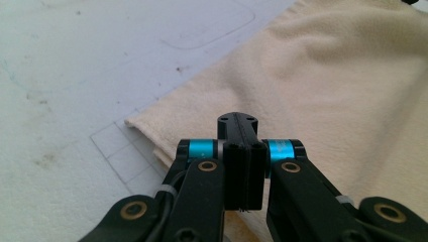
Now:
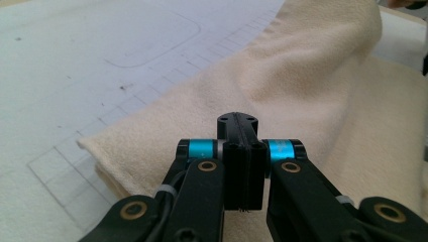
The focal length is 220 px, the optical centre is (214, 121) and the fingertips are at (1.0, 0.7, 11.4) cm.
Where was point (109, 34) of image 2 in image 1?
[164, 15]
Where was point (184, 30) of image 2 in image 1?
[238, 16]
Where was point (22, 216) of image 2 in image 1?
[87, 187]
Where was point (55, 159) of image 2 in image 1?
[115, 135]
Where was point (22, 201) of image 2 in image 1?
[87, 172]
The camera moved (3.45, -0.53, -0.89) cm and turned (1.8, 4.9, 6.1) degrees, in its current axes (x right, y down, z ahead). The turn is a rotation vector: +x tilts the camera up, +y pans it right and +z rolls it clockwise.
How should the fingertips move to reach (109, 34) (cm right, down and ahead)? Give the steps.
Same point in image 1: (164, 15)
Lens distortion: small
Without the rotation = (164, 15) rotated by (-1.8, -4.9, -6.1) degrees = (134, 28)
Parallax in x = 134 - 109 = 25 px
Pixels from centre = 134 - 214 = -80 px
Depth = (focal length · move right - pixels from centre · move ahead) / parallax = (220 · 3.45 - (-80) · (-0.89)) / 25 = (759 - 71.2) / 25 = 687.8 / 25 = 27.5 cm
Right of the camera = (x - centre x) · depth / focal length = (109 - 214) · 27.5 / 220 = -13.1 cm
Down from the camera = (y - centre y) · depth / focal length = (34 - 121) · 27.5 / 220 = -10.9 cm
Offset = (right, down, depth) - fingertips = (-13.1, -10.9, 27.5) - (1.0, 0.7, 11.4) = (-14.1, -11.6, 16.1) cm
Would closing now pinch that exact spot? no
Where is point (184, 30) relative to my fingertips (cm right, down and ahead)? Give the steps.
Same point in image 1: (238, 16)
Lens distortion: small
Without the rotation = (238, 16) rotated by (-1.8, -4.9, -6.1) degrees = (208, 24)
Parallax in x = 208 - 184 = 24 px
Pixels from centre = 208 - 214 = -6 px
Depth = (focal length · move right - pixels from centre · move ahead) / parallax = (220 · 3.45 - (-6) · (-0.89)) / 24 = (759 - 5.34) / 24 = 753.66 / 24 = 31.4 cm
Right of the camera = (x - centre x) · depth / focal length = (184 - 214) · 31.4 / 220 = -4.3 cm
Down from the camera = (y - centre y) · depth / focal length = (30 - 121) · 31.4 / 220 = -13.0 cm
Offset = (right, down, depth) - fingertips = (-4.3, -13.0, 31.4) - (1.0, 0.7, 11.4) = (-5.3, -13.7, 20.0) cm
Would closing now pinch that exact spot? no
